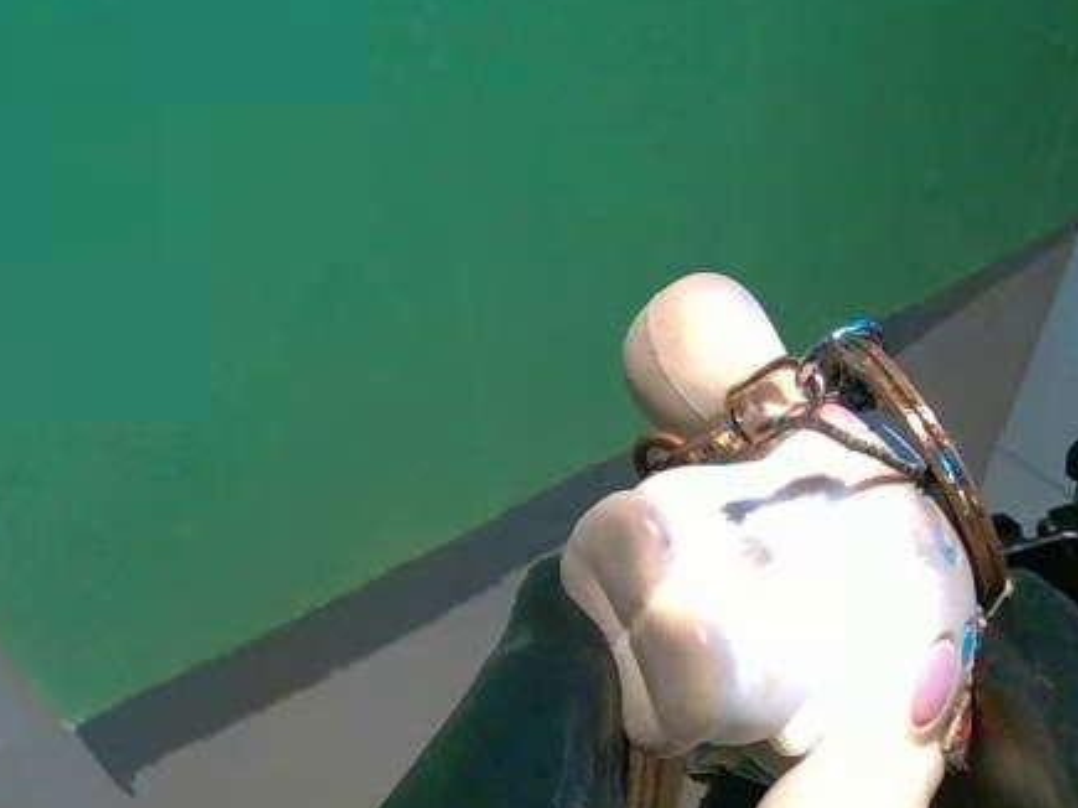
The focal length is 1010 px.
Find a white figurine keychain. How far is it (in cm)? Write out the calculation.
Pixel: (794, 583)
Edges: (563, 556), (971, 673)
Apparent size = √((971 − 563)² + (673 − 556)²) = 424 px
Real size ≈ 3.7 cm
Distance from the camera = focal length × real size / apparent size = 1010 × 3.7 / 424 = 8.8 cm
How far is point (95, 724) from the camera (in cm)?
34.0
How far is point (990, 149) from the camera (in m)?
0.491
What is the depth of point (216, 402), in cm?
29.1
